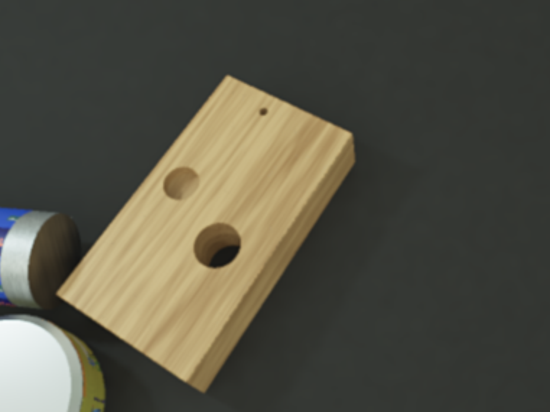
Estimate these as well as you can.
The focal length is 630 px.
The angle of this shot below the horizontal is 63°.
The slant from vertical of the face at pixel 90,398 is 0°.
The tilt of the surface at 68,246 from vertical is 0°.
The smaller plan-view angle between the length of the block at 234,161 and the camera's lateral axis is 57°.
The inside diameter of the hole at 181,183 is 2 centimeters.
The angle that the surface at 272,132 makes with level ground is 0°.
